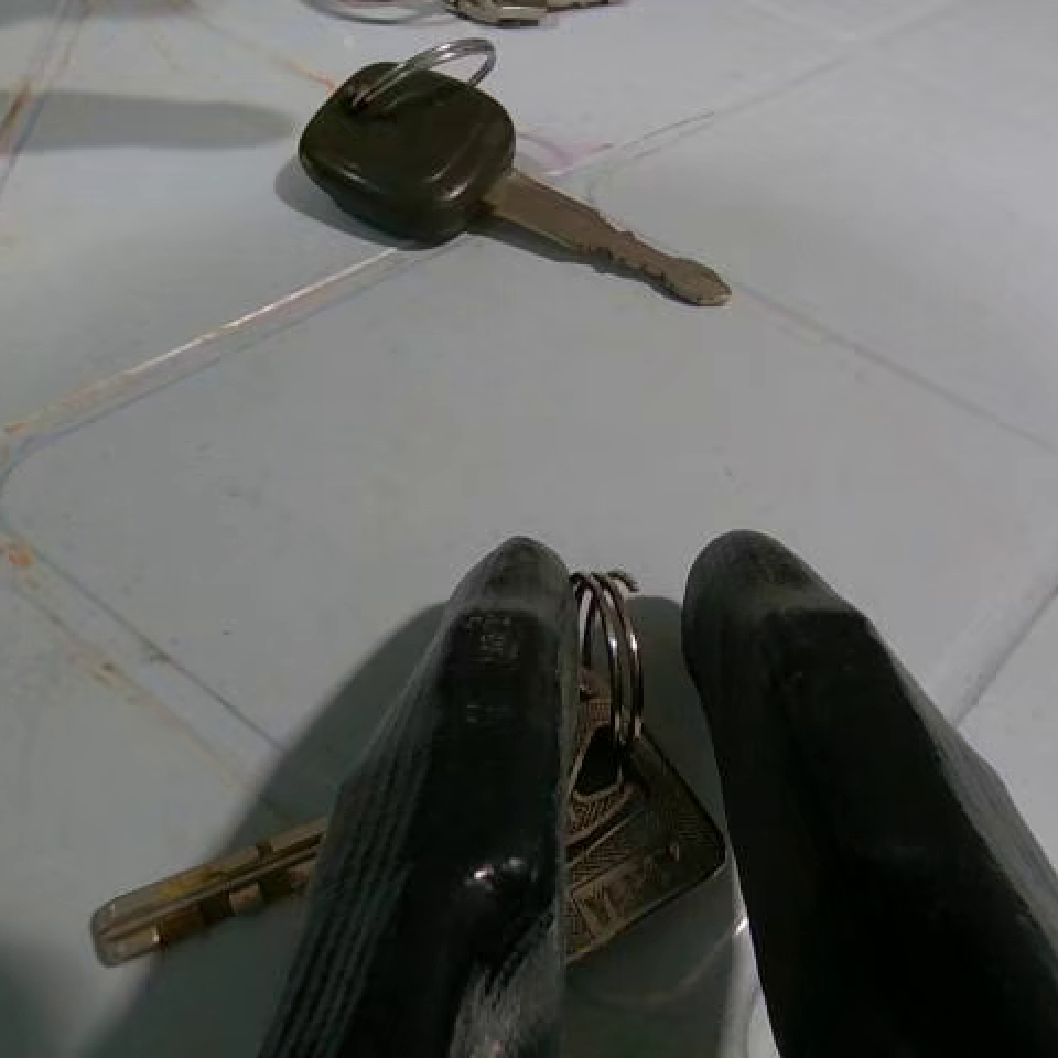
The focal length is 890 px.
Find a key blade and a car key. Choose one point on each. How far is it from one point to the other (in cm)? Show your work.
Key blade: pixel (521, 199), depth: about 16.4 cm
Car key: pixel (408, 144), depth: about 15.9 cm
Gap across the image: about 2.1 cm
Depth gap = 16.4 - 15.9 = 0.5 cm
Distance = sqrt(gap across the image^2 + depth gap^2) = sqrt(2.1^2 + 0.5^2) = 2.2 cm
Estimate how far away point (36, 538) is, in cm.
11.2
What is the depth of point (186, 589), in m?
0.11
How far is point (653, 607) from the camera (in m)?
0.11
